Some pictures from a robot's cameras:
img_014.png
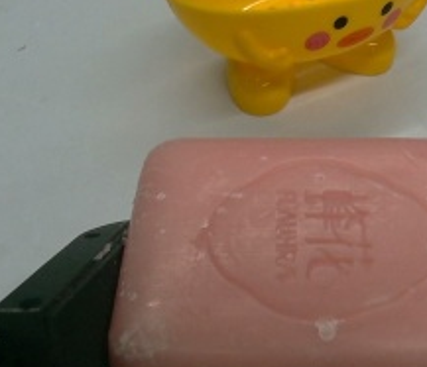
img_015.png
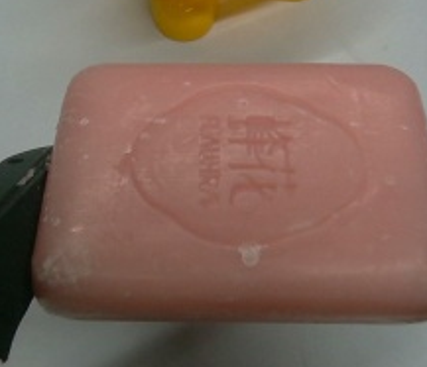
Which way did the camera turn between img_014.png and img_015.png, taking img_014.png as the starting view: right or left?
right
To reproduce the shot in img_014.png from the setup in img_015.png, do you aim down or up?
up
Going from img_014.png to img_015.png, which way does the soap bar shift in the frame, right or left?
left
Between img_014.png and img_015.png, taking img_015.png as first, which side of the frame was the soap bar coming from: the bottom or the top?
the top
